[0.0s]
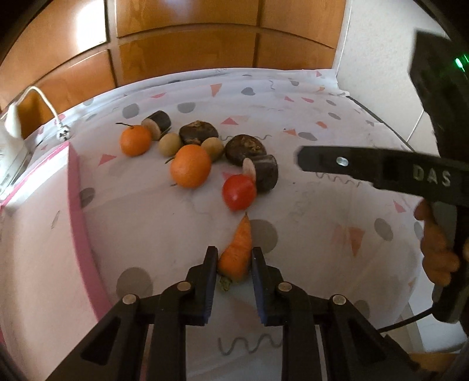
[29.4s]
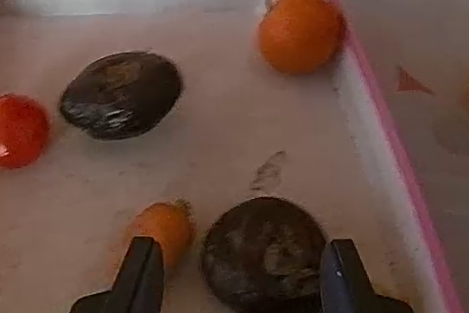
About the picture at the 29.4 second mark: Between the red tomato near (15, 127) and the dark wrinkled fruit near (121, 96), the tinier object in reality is the red tomato.
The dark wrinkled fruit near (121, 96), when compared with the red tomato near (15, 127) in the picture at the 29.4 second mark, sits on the right.
